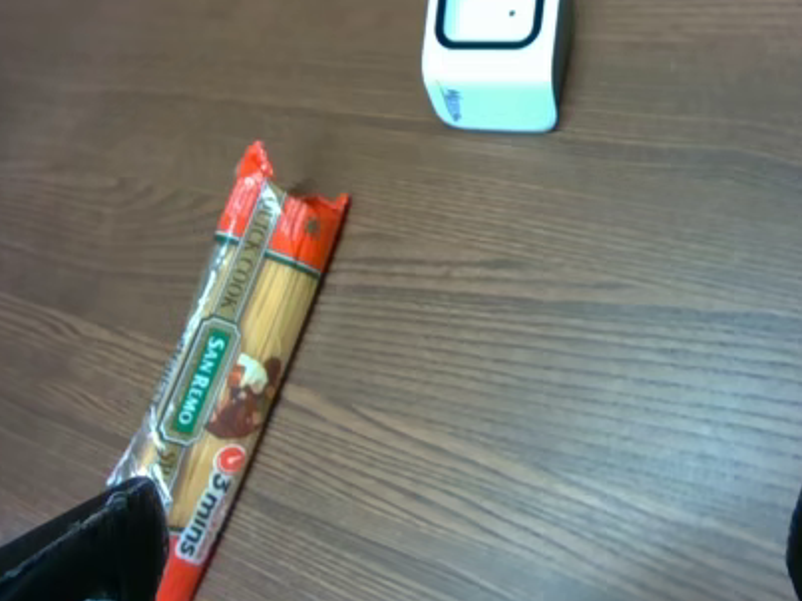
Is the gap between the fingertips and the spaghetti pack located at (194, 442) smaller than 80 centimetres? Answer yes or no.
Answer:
yes
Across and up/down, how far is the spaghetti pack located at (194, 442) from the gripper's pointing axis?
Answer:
left by 17.6 centimetres and down by 18.8 centimetres
